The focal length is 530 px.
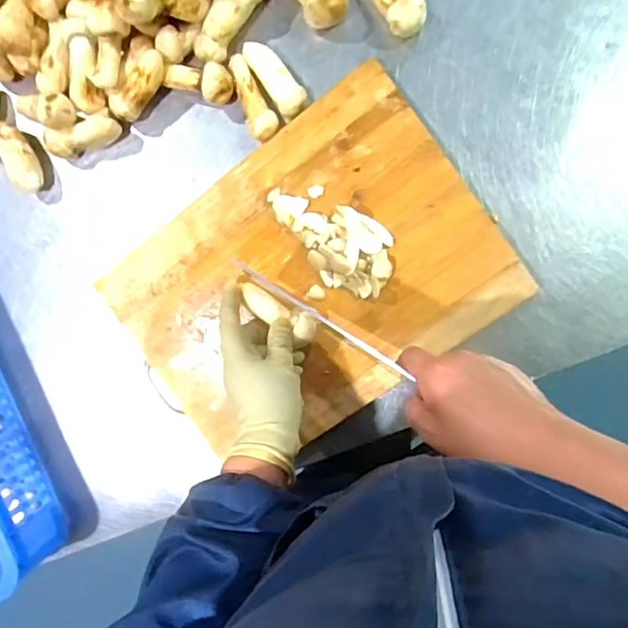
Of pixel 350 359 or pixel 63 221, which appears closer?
pixel 350 359

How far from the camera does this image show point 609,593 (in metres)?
0.17

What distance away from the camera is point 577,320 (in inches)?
21.23

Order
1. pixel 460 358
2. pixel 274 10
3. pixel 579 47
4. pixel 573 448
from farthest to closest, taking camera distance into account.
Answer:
pixel 274 10, pixel 579 47, pixel 460 358, pixel 573 448

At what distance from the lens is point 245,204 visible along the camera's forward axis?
559 millimetres

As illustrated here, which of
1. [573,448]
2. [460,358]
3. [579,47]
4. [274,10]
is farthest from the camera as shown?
[274,10]

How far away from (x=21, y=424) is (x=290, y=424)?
374 mm

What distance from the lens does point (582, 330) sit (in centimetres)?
54.0

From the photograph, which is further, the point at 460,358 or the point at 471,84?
the point at 471,84

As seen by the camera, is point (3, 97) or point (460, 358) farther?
point (3, 97)

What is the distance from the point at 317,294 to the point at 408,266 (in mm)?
96

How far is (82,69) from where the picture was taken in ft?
1.79

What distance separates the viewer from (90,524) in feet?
2.06

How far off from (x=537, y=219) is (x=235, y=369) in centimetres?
33.3

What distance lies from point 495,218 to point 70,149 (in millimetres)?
453

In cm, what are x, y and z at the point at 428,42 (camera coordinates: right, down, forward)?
(11.2, -26.7, 53.8)

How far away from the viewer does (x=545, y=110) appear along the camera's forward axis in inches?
20.77

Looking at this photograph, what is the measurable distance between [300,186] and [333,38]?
15.3 cm

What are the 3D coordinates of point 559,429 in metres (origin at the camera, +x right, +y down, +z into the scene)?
(0.158, 0.074, 0.344)

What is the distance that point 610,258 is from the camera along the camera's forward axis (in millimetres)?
532

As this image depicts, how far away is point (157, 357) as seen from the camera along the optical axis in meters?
0.59

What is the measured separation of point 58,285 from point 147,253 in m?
0.13

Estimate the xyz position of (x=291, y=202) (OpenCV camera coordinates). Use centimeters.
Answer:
(-2.3, -11.3, 54.6)
